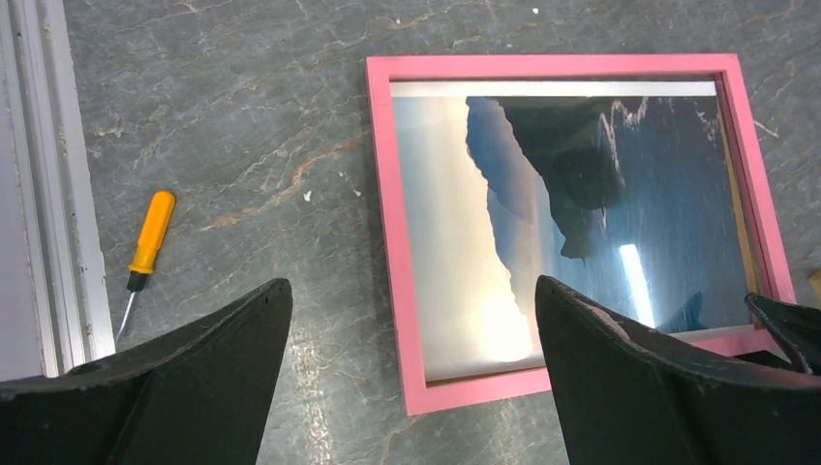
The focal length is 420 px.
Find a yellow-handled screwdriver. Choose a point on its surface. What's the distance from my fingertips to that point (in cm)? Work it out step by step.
Where the fingertips would meet: at (411, 286), depth ≈ 14.9 cm
Yellow-handled screwdriver: at (158, 217), depth ≈ 36.4 cm
Ahead = object depth − fingertip depth = 36.4 − 14.9 = 21.5 cm
Right of the fingertips ≈ -22.5 cm
Down from the fingertips ≈ -3.3 cm
Distance = √(ahead² + right² + down²) = √(21.5² + (-22.5)² + (-3.3)²) = 31.3 cm
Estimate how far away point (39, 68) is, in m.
0.367
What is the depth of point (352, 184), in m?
0.411
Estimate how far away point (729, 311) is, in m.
0.470
